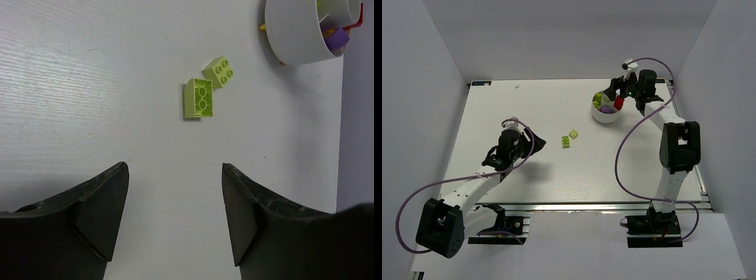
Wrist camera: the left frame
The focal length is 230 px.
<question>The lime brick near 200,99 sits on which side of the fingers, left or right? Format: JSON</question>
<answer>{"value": "right"}</answer>
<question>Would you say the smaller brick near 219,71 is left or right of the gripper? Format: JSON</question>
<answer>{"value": "right"}</answer>
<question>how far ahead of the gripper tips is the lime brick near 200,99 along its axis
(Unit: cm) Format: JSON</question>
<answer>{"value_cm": 14.3}</answer>
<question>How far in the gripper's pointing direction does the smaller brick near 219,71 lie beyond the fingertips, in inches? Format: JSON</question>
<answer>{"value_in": 7.2}</answer>
